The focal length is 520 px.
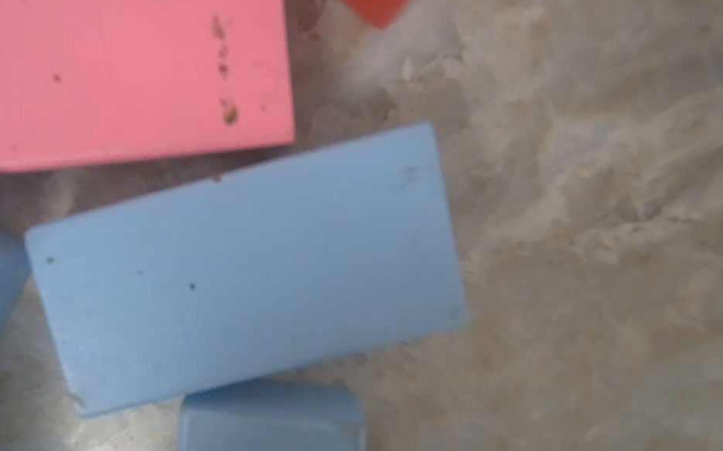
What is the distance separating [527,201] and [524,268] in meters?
0.011

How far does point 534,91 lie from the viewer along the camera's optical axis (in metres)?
0.096

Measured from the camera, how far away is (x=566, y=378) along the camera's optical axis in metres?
0.102

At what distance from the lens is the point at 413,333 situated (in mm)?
81

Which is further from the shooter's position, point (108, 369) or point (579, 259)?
point (579, 259)

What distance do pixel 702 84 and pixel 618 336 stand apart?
0.139 ft

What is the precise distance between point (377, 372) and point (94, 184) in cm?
6.0

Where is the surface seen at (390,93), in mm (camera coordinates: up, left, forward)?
(21, -4, 93)

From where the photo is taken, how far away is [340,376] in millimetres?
96

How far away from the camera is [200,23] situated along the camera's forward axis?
0.071 meters

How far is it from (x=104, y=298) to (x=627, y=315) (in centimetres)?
9.1

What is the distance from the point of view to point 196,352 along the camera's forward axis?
77 millimetres

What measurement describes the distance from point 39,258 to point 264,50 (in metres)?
0.044

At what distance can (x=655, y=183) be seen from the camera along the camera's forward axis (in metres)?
0.101

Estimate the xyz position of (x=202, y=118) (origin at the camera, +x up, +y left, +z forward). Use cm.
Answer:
(1.4, 2.3, 7.3)

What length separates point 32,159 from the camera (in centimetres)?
7.0

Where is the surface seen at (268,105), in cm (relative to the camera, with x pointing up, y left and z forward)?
(1.6, 1.4, 7.4)

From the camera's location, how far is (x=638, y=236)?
3.99 inches

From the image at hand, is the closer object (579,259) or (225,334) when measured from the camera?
(225,334)

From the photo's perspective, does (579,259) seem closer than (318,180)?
No

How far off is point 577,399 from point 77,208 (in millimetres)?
97
